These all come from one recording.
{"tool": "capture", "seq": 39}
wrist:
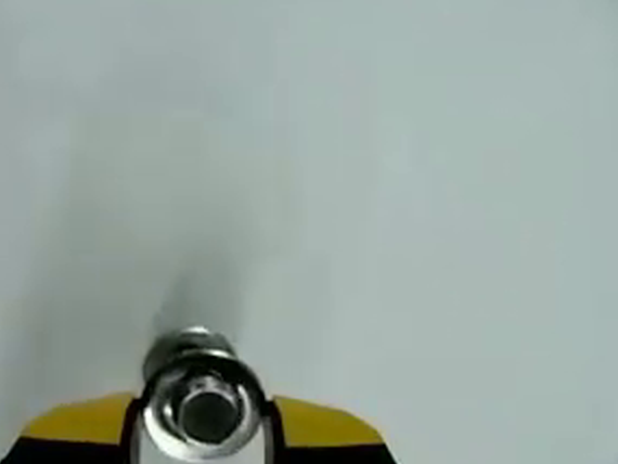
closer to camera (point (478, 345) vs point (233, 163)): point (233, 163)
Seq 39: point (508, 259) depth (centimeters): 23
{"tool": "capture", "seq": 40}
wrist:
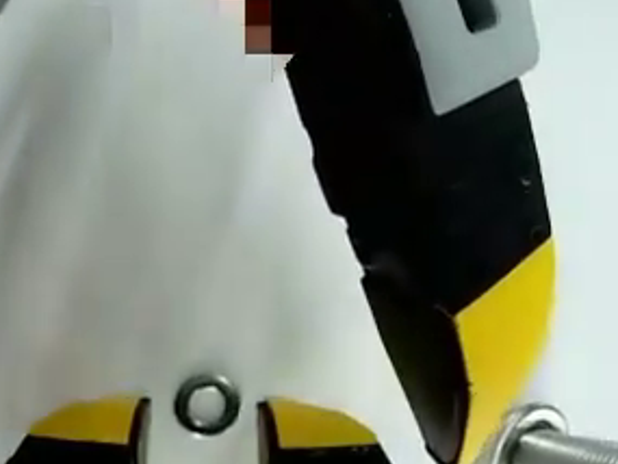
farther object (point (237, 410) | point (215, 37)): point (215, 37)
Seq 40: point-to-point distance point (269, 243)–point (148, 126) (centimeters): 6
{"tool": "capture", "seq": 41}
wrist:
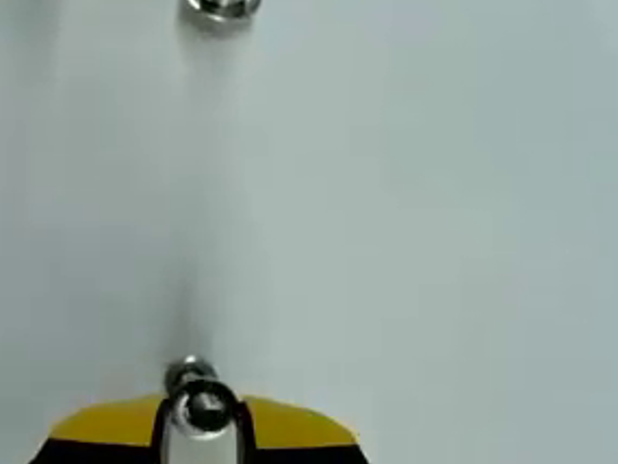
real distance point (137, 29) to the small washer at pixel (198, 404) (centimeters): 16
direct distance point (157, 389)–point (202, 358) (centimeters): 2
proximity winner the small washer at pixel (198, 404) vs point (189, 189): small washer at pixel (198, 404)
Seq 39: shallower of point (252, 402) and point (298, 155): point (252, 402)
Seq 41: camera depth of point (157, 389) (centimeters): 16
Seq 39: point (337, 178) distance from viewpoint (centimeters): 20
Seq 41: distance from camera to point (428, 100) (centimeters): 23
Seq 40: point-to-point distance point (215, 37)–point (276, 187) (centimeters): 6
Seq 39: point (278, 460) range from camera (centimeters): 8
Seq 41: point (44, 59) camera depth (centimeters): 16
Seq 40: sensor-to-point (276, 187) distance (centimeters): 15
